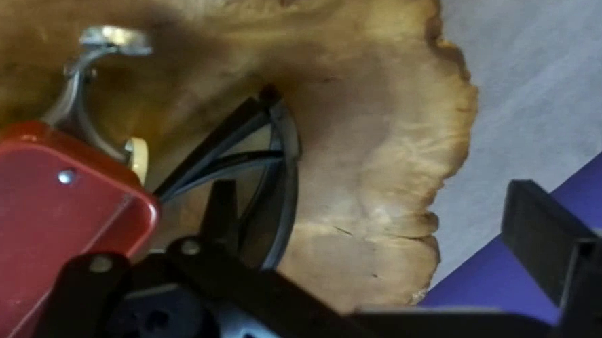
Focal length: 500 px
What distance separates the sunglasses near (288, 184) from the camera (cm)? Tell me briefly.
=> Maybe 17.3 cm.
How far is the spot at pixel (43, 152) from where the picture was taken (cm)? Tell me briefly.
=> Depth: 13.6 cm.
Distance of the red wagon near (4, 234) from the lens (cm)? Tell me briefly.
=> It's roughly 14.7 cm from the lens.
Which of the spot at pixel (591, 187) and the tray near (377, 120) is at the greater distance from the camera? Tell me briefly.
=> I think the spot at pixel (591, 187).
Which is the closer of the two, the spot at pixel (28, 133) or the spot at pixel (579, 129)? Tell me briefly.
=> The spot at pixel (28, 133) is nearer the lens.
Give the range difference of the spot at pixel (592, 21) relative to the spot at pixel (90, 261). (in cm) Tell me briefly.
=> The spot at pixel (592, 21) is farther by 14.2 cm.
